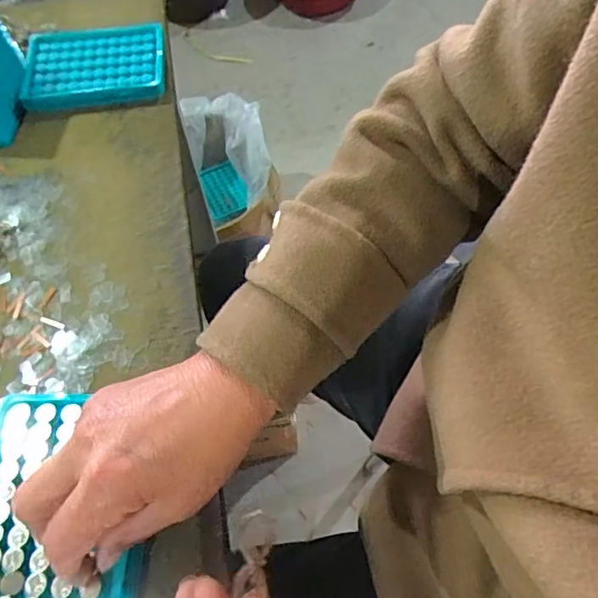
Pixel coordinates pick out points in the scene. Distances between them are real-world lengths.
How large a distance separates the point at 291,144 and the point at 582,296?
1343mm

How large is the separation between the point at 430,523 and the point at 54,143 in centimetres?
44.4

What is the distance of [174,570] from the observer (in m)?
0.302

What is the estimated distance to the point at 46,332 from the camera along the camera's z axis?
1.249 ft

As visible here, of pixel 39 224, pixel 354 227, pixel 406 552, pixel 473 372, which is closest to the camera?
pixel 473 372

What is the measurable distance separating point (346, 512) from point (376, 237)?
80.3 cm

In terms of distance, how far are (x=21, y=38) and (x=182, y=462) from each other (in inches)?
19.49

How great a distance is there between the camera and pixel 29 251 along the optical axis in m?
0.417

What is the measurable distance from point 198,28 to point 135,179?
4.749 ft

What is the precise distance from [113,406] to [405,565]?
10.28 inches

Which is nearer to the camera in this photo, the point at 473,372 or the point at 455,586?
the point at 473,372

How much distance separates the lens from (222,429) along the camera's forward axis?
25.5 cm

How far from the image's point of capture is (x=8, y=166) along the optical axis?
1.501 ft

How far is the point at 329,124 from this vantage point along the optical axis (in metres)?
1.497

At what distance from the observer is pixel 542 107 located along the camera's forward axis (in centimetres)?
24.1

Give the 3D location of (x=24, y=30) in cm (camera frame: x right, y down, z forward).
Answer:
(-27.5, -26.9, 52.4)

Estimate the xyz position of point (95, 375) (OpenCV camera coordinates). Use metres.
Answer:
(-0.140, 0.053, 0.361)

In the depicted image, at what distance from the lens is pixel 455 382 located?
0.245 meters

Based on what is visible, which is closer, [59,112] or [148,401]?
[148,401]

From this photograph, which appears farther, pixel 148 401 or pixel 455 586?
pixel 455 586

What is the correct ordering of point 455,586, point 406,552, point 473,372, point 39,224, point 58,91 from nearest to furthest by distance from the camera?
point 473,372
point 455,586
point 406,552
point 39,224
point 58,91

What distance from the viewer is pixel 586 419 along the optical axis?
20.7cm

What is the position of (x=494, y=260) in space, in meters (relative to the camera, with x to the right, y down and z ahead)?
(0.101, -0.020, 0.270)
